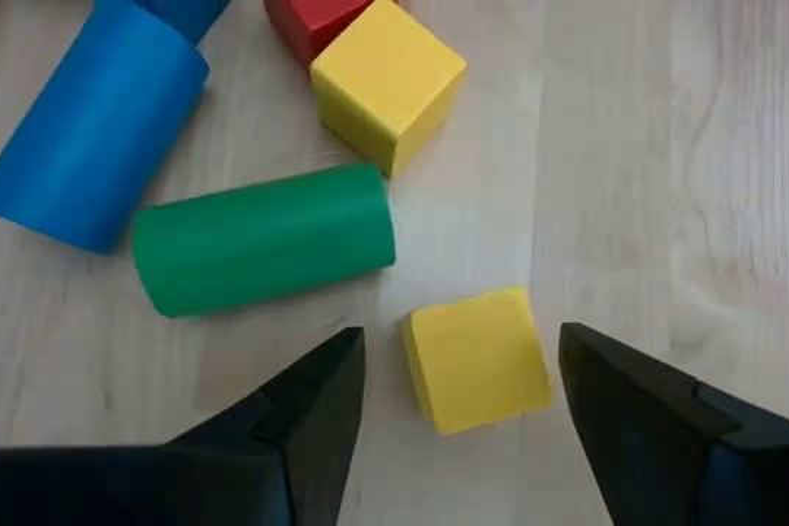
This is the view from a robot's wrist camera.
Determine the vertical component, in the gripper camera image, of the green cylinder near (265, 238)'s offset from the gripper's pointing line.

2.2 cm up

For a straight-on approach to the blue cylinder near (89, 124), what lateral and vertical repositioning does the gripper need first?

8.9 cm to the left; 4.8 cm up

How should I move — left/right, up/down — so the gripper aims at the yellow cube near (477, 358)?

0.4 cm to the right; 0.5 cm down

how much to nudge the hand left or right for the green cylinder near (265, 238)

4.6 cm to the left

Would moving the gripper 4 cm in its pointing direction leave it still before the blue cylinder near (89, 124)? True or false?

false

